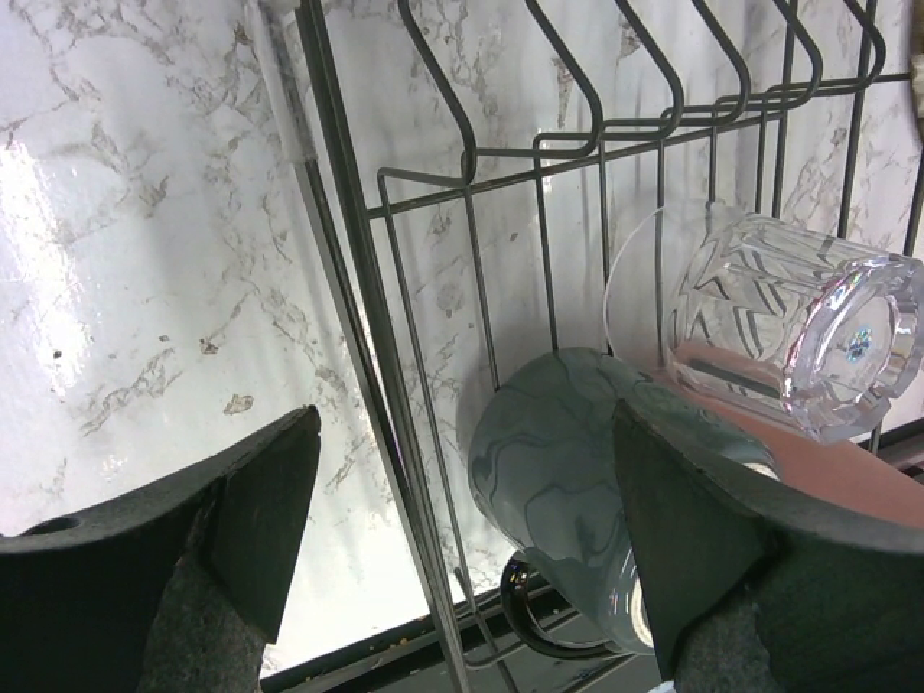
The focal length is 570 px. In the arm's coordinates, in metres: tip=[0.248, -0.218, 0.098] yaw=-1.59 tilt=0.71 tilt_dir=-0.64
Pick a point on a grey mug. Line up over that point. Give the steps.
Grey mug: pixel (563, 462)
Where the gripper would land: (370, 337)
Error right in the image ≈ 0.046 m
Error up in the image ≈ -0.033 m
Image right, in the arm's axes = (cos(yaw), sin(yaw)) = (cos(-1.59), sin(-1.59)) = (-0.019, -1.000)
Image up, in the arm's axes = (-sin(yaw), cos(yaw)) = (1.000, -0.019)
Move = error right × image right + error up × image up = 0.046 × (-0.019, -1.000) + (-0.033) × (1.000, -0.019) = (-0.034, -0.045) m
New position = tip + move = (0.248, -0.218) + (-0.034, -0.045) = (0.214, -0.263) m
Distance to move = √((-0.034)² + (-0.045)²) = 0.056 m
Lined up before the move (within 0.02 m)? 0.056 ≥ 0.02, so no
